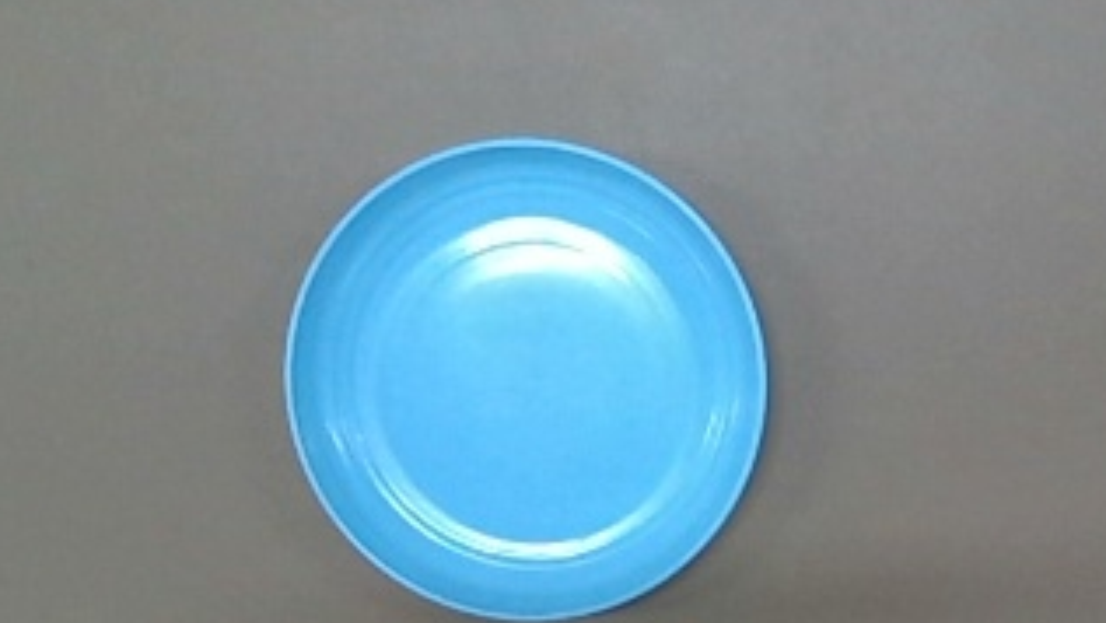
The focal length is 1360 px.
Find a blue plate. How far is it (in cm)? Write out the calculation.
Pixel: (526, 348)
Endpoints: (288, 379), (764, 379)
Size in the image = 764 - 288 = 476 px
Actual size ≈ 19.7 cm
Depth = focal length * actual size / size in the image = 1360 * 19.7 / 476 = 56.3 cm
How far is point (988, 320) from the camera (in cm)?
57.3
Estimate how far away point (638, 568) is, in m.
0.57
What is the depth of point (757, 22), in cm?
55.8
